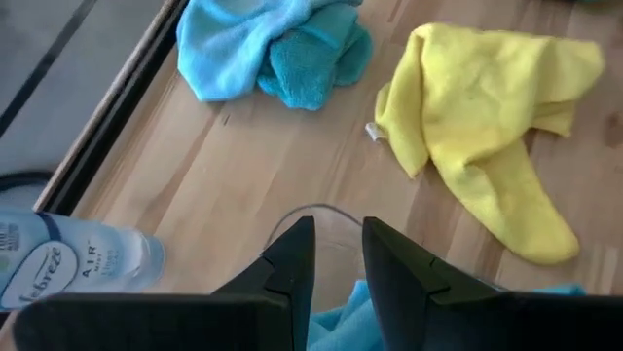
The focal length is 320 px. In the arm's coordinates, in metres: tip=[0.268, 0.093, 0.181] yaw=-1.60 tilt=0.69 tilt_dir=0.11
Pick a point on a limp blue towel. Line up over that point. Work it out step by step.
Limp blue towel: at (345, 330)
Where the gripper would land: (350, 266)
Error right in the picture ≈ -0.004 m
Error up in the picture ≈ -0.046 m
Picture right, in the arm's axes = (cos(yaw), sin(yaw)) = (cos(-1.60), sin(-1.60)) = (-0.029, -1.000)
Picture up, in the arm's axes = (-sin(yaw), cos(yaw)) = (1.000, -0.029)
Move = error right × picture right + error up × picture up = -0.004 × (-0.029, -1.000) + (-0.046) × (1.000, -0.029) = (-0.046, 0.005) m
Goal = tip + move = (0.268, 0.093) + (-0.046, 0.005) = (0.222, 0.098) m
Length of the move = √((-0.046)² + 0.005²) = 0.046 m
Already lined up (within 0.02 m)? 0.046 ≥ 0.02, so no
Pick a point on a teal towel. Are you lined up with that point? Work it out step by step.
Teal towel: at (316, 58)
Where the gripper would land: (350, 266)
Error right in the picture ≈ -0.023 m
Error up in the picture ≈ 0.182 m
Picture right, in the arm's axes = (cos(yaw), sin(yaw)) = (cos(-1.60), sin(-1.60)) = (-0.029, -1.000)
Picture up, in the arm's axes = (-sin(yaw), cos(yaw)) = (1.000, -0.029)
Move = error right × picture right + error up × picture up = -0.023 × (-0.029, -1.000) + 0.182 × (1.000, -0.029) = (0.183, 0.018) m
Goal = tip + move = (0.268, 0.093) + (0.183, 0.018) = (0.451, 0.111) m
Length of the move = √(0.183² + 0.018²) = 0.184 m
Lined up (within 0.02 m)? 0.184 ≥ 0.02, so no
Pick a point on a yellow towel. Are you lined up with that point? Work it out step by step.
Yellow towel: at (485, 84)
Where the gripper would land: (350, 266)
Error right in the picture ≈ 0.128 m
Error up in the picture ≈ 0.155 m
Picture right, in the arm's axes = (cos(yaw), sin(yaw)) = (cos(-1.60), sin(-1.60)) = (-0.029, -1.000)
Picture up, in the arm's axes = (-sin(yaw), cos(yaw)) = (1.000, -0.029)
Move = error right × picture right + error up × picture up = 0.128 × (-0.029, -1.000) + 0.155 × (1.000, -0.029) = (0.151, -0.132) m
Goal = tip + move = (0.268, 0.093) + (0.151, -0.132) = (0.419, -0.039) m
Length of the move = √(0.151² + (-0.132)²) = 0.201 m
Lined up (within 0.02 m)? 0.201 ≥ 0.02, so no
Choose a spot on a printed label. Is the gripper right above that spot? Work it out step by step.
Printed label: at (49, 268)
Where the gripper would land: (350, 266)
Error right in the picture ≈ -0.172 m
Error up in the picture ≈ -0.008 m
Picture right, in the arm's axes = (cos(yaw), sin(yaw)) = (cos(-1.60), sin(-1.60)) = (-0.029, -1.000)
Picture up, in the arm's axes = (-sin(yaw), cos(yaw)) = (1.000, -0.029)
Move = error right × picture right + error up × picture up = -0.172 × (-0.029, -1.000) + (-0.008) × (1.000, -0.029) = (-0.003, 0.172) m
Goal = tip + move = (0.268, 0.093) + (-0.003, 0.172) = (0.265, 0.265) m
Length of the move = √((-0.003)² + 0.172²) = 0.172 m
Lined up (within 0.02 m)? 0.172 ≥ 0.02, so no
